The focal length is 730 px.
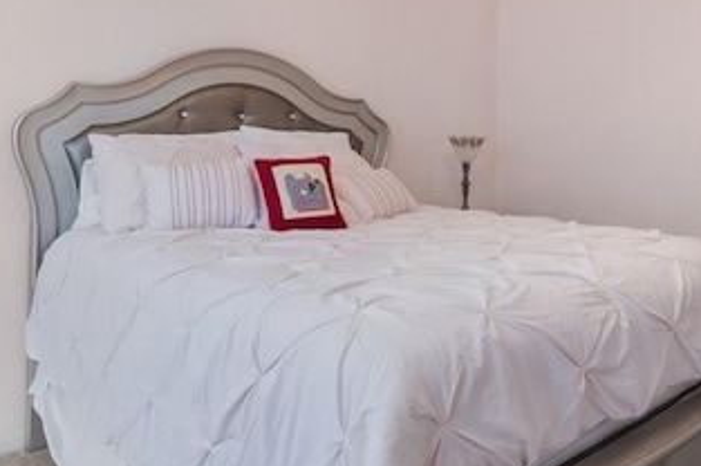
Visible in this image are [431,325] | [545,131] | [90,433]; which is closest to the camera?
[431,325]

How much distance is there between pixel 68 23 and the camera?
10.5ft

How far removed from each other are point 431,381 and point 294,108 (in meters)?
2.52

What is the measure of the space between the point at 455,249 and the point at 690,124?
1.89m

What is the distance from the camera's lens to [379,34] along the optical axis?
3.96 metres

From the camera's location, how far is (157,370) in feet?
6.43

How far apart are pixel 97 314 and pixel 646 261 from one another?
5.39ft

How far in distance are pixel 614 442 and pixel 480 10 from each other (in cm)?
321

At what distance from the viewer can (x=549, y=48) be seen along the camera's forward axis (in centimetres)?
410

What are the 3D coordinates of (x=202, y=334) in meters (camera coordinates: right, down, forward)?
(-0.33, 0.23, 1.80)

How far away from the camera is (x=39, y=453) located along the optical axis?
3172 mm

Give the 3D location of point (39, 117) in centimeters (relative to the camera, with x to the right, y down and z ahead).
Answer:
(-120, -47, 311)

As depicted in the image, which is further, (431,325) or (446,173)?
(446,173)

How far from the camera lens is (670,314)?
1.79 metres

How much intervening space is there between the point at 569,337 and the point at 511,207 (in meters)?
2.98

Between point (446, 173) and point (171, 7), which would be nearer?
point (171, 7)

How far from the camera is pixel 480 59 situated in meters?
4.36

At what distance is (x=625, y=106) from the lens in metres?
3.72

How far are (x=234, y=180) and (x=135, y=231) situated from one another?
0.39m

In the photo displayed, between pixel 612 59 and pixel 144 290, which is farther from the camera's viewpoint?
pixel 612 59

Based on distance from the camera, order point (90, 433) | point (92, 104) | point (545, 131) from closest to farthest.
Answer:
point (90, 433) < point (92, 104) < point (545, 131)

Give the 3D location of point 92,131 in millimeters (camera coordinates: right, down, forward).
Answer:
(-1034, -431, 3216)

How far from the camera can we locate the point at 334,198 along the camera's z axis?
119 inches
